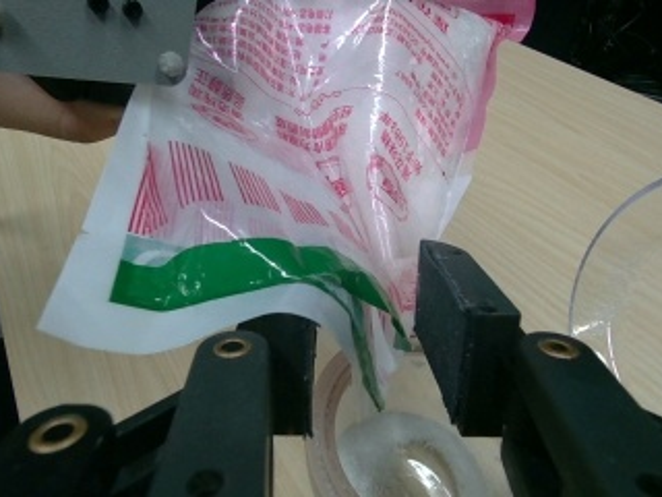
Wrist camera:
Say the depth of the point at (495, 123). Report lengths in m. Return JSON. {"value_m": 0.432}
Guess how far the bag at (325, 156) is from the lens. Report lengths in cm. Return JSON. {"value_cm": 14.0}
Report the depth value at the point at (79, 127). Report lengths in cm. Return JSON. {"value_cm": 16.7}
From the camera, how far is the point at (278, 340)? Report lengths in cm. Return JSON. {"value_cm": 8.0}
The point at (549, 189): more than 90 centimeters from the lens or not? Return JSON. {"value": false}
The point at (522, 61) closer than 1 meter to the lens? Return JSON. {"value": true}
